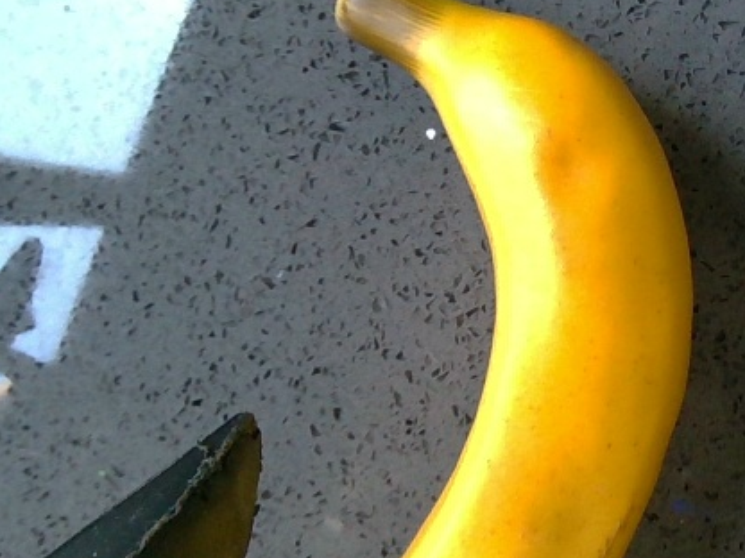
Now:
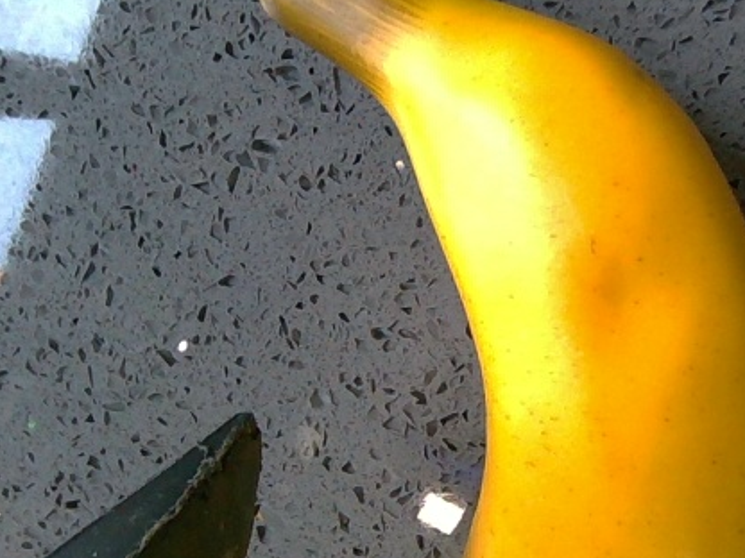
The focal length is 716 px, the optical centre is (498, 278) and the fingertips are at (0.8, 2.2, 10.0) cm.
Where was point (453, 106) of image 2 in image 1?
[462, 69]
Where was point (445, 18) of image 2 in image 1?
[454, 18]
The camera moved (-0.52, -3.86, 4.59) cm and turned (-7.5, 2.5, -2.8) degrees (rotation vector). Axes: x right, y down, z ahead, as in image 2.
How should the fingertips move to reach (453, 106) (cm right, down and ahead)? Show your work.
Same point in image 1: (462, 69)
Lens distortion: small
Corrected for the turn = (462, 69) rotated by (7.5, -2.5, 2.8) degrees = (441, -41)
Parallax in y = -41 - 106 = -147 px
Pixels from centre = -41 - 278 = -319 px
Depth = (focal length · move down - pixels from centre · move ahead) / parallax = (716 · (-3.86) - (-319) · 4.59) / (-147) = (-2763.76 - (-1464.21)) / (-147) = -1299.55 / (-147) = 8.8 cm
Right of the camera = (x - centre x) · depth / focal length = (453 - 498) · 8.8 / 716 = -0.6 cm
Down from the camera = (y - centre y) · depth / focal length = (106 - 278) · 8.8 / 716 = -2.1 cm
Offset = (right, down, depth) - fingertips = (-0.6, -2.1, 8.8) - (0.8, 2.2, 10.0) = (-1.4, -4.3, -1.2) cm
If I closed now, would that point be between the fingertips? no
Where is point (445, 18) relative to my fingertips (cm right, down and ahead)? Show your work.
Same point in image 1: (454, 18)
Lens distortion: small
Corrected for the turn = (454, 18) rotated by (7.5, -2.5, 2.8) degrees = (435, -98)
Parallax in y = -98 - 18 = -116 px
Pixels from centre = -98 - 278 = -376 px
Depth = (focal length · move down - pixels from centre · move ahead) / parallax = (716 · (-3.86) - (-376) · 4.59) / (-116) = (-2763.76 - (-1725.84)) / (-116) = -1037.92 / (-116) = 8.9 cm
Right of the camera = (x - centre x) · depth / focal length = (445 - 498) · 8.9 / 716 = -0.7 cm
Down from the camera = (y - centre y) · depth / focal length = (18 - 278) · 8.9 / 716 = -3.2 cm
Offset = (right, down, depth) - fingertips = (-0.7, -3.2, 8.9) - (0.8, 2.2, 10.0) = (-1.5, -5.4, -1.1) cm
If I closed now, would that point be between the fingertips? no
